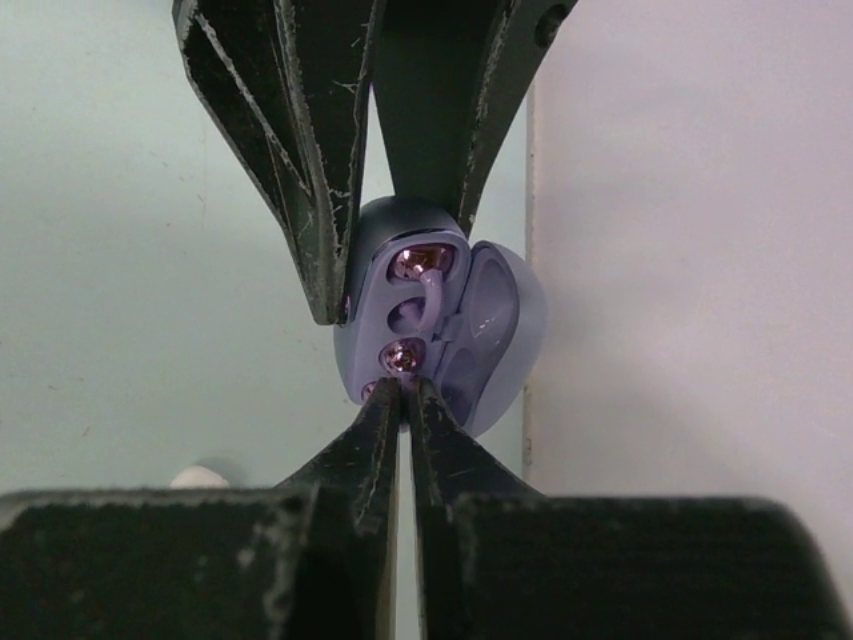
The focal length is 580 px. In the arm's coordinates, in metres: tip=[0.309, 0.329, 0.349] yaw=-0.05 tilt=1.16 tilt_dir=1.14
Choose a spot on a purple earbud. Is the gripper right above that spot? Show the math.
Purple earbud: at (403, 356)
Where the gripper would land: (405, 388)
Offset right in the picture ≈ -0.006 m
Offset up in the picture ≈ 0.008 m
Picture right, in the arm's axes = (cos(yaw), sin(yaw)) = (cos(-0.05), sin(-0.05)) = (0.999, -0.050)
Picture up, in the arm's axes = (-sin(yaw), cos(yaw)) = (0.050, 0.999)
Move = offset right × picture right + offset up × picture up = -0.006 × (0.999, -0.050) + 0.008 × (0.050, 0.999) = (-0.006, 0.008) m
Goal = tip + move = (0.309, 0.329) + (-0.006, 0.008) = (0.303, 0.337) m
Length of the move = √((-0.006)² + 0.008²) = 0.010 m
Lined up (within 0.02 m)? 0.010 < 0.02, so yes
